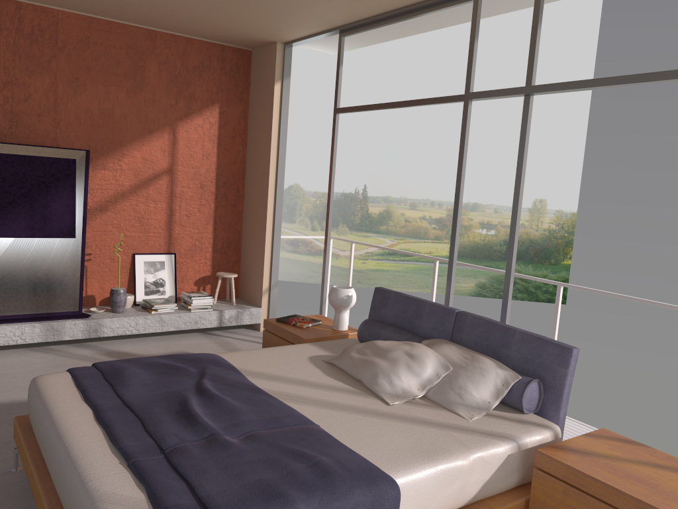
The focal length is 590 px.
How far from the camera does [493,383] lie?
10.4 ft

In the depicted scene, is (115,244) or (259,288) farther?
(259,288)

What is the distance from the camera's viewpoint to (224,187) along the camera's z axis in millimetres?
6740

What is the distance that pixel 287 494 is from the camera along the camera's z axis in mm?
2070

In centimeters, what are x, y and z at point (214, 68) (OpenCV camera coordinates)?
(-137, -205, 648)

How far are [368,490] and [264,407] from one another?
82cm

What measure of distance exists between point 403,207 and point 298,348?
63.8ft

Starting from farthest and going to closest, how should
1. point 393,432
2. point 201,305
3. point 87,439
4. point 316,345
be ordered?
1. point 201,305
2. point 316,345
3. point 393,432
4. point 87,439

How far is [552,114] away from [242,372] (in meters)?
21.6

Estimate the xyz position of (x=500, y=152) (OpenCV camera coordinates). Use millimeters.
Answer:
(6238, -3942, 22624)

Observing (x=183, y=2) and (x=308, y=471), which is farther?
(x=183, y=2)

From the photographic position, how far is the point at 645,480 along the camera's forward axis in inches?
97.5

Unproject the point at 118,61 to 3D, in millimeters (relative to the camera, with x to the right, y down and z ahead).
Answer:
(-2217, -1938, 5896)

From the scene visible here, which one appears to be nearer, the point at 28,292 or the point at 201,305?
the point at 28,292

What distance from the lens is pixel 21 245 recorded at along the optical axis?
17.1ft

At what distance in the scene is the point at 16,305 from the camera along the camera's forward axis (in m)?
5.23

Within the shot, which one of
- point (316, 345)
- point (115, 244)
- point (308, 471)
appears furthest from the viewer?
point (115, 244)

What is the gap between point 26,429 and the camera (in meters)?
3.10

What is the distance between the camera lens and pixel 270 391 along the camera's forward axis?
3.18 meters

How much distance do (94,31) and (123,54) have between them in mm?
328

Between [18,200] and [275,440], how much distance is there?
3.90 metres

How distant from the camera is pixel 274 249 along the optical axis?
653cm

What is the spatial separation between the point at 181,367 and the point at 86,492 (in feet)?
4.15
